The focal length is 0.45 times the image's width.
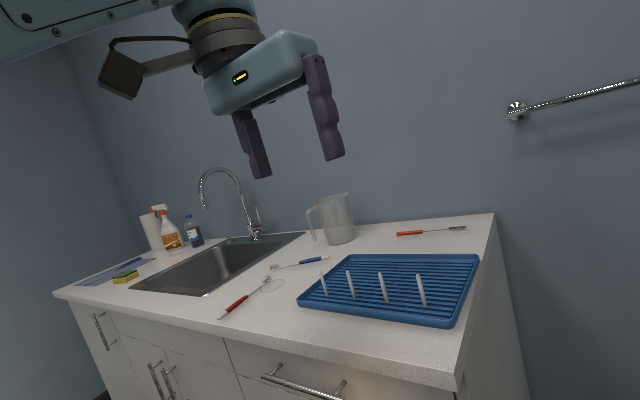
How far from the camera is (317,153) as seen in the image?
1.13 meters

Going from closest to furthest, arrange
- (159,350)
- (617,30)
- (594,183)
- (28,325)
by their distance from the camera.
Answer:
(617,30)
(594,183)
(159,350)
(28,325)

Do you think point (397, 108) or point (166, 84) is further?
point (166, 84)

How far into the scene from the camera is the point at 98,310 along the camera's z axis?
127.4 centimetres

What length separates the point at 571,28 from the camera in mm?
664

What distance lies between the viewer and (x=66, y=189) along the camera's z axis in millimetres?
1937

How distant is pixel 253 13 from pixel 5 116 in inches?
93.19

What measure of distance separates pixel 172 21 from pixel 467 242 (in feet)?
5.01

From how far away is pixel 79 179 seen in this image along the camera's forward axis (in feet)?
6.56

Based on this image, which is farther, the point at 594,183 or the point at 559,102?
the point at 594,183

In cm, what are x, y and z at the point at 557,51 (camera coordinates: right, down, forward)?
(54.9, -34.3, 68.7)

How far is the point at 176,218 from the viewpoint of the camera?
1841 millimetres

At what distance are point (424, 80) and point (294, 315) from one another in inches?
28.52

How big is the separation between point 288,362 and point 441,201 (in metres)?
0.64

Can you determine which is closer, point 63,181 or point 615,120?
point 615,120

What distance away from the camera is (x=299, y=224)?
128.6 centimetres

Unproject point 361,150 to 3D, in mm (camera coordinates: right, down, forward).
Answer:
(144, -171, 1027)

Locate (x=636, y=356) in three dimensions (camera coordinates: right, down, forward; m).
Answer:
(0.818, 0.404, 0.767)

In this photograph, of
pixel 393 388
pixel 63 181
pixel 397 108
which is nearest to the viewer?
pixel 393 388

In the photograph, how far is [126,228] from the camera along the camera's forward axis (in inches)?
85.97

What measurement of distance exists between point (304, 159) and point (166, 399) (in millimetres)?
972

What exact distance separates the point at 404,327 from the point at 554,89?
0.67m

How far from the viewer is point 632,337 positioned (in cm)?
76.1
